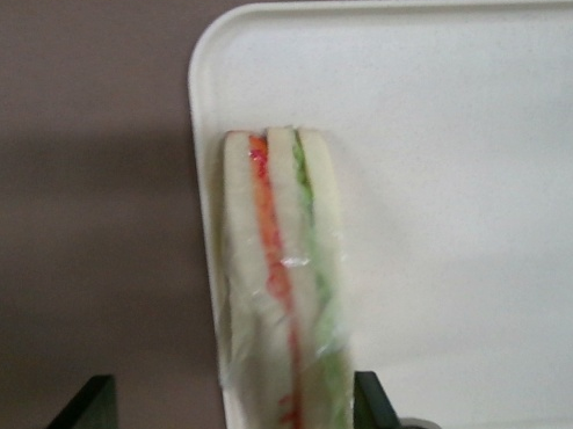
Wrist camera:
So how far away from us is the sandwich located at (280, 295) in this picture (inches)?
6.4 in
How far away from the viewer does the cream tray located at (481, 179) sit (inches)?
9.3 in
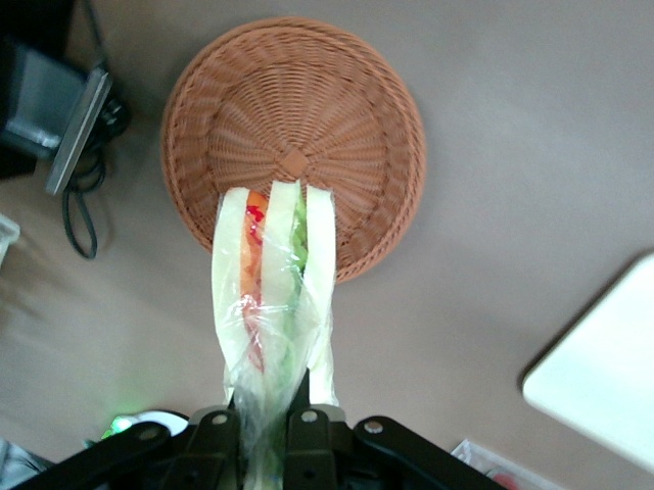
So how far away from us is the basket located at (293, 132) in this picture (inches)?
17.9 in
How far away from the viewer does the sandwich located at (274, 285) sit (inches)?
5.7 in
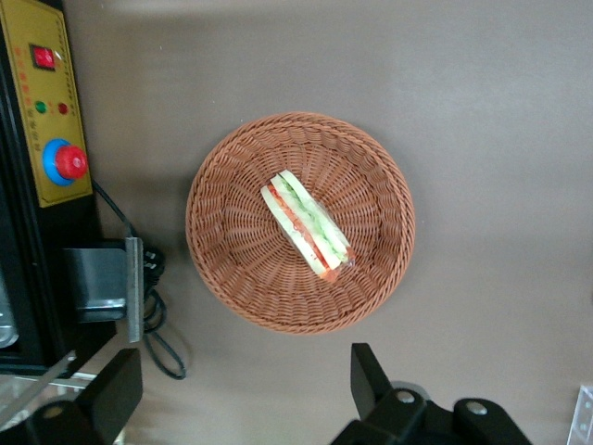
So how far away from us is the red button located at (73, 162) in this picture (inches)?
17.4 in
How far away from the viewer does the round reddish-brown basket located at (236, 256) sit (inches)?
20.4 in
